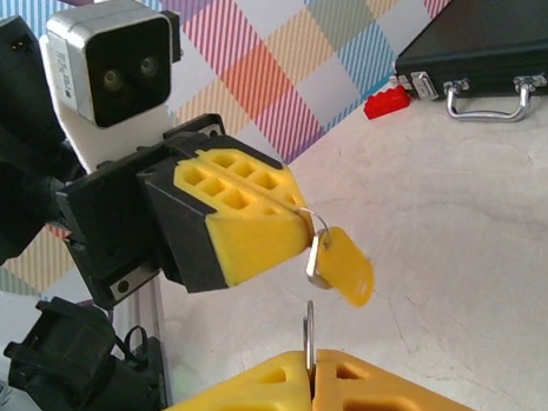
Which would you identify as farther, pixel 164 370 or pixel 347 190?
pixel 347 190

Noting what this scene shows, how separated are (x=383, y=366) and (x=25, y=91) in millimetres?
303

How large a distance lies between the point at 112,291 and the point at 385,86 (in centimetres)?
60.4

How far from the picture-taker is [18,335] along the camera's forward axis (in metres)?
0.418

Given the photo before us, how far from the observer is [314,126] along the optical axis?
78.6 centimetres

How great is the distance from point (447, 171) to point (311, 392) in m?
0.448

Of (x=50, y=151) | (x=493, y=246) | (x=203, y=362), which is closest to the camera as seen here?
(x=50, y=151)

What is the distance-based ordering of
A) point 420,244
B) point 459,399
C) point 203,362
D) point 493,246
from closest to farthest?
point 459,399, point 493,246, point 420,244, point 203,362

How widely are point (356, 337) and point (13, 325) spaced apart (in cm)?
30.1

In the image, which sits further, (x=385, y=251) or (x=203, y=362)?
(x=203, y=362)

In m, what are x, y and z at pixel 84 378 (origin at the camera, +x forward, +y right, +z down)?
(0.423, -0.169, 0.155)

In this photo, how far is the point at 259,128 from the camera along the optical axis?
0.761 meters

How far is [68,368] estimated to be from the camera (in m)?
0.418

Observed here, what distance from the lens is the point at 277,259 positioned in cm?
18.8

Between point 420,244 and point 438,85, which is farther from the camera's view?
point 438,85

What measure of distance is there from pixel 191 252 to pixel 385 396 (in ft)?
0.462

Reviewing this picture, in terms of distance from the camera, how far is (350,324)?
0.410 metres

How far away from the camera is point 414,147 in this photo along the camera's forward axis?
54.9 cm

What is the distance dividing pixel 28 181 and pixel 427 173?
1.248 ft

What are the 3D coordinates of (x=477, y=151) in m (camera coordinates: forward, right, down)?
(0.472, 0.214, -0.057)

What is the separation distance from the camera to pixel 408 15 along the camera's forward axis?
764 mm

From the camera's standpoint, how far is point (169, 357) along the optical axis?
21.65 inches

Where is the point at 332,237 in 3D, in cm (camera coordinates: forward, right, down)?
(18.9, 2.4, 1.3)
